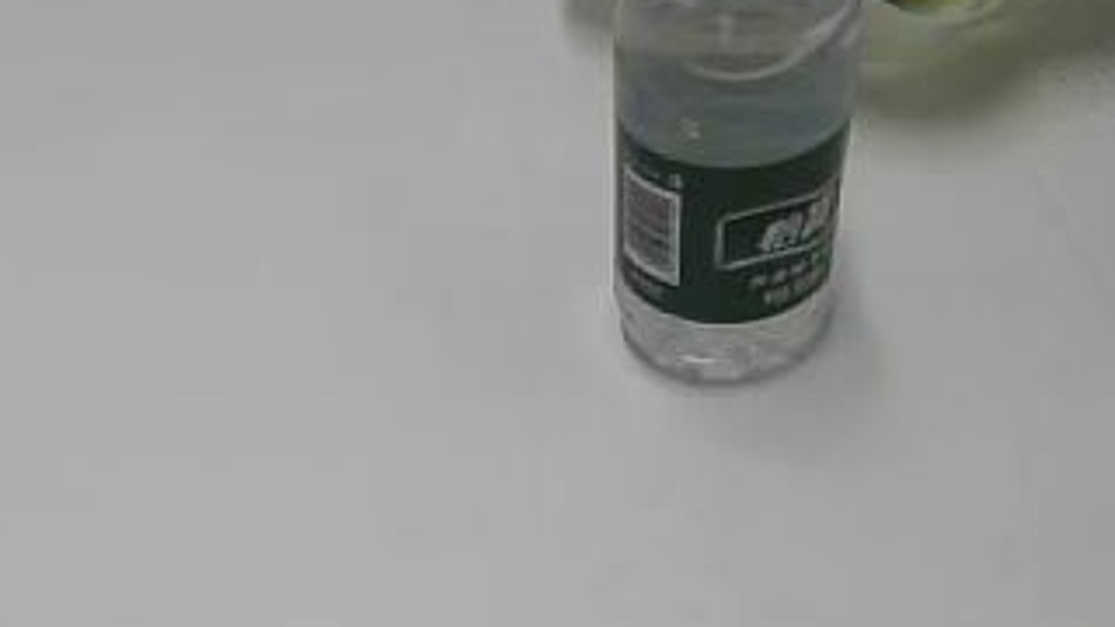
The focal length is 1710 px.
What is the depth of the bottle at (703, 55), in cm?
39.7
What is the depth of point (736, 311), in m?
0.451
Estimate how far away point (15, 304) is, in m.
0.531
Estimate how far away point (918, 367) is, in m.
0.468
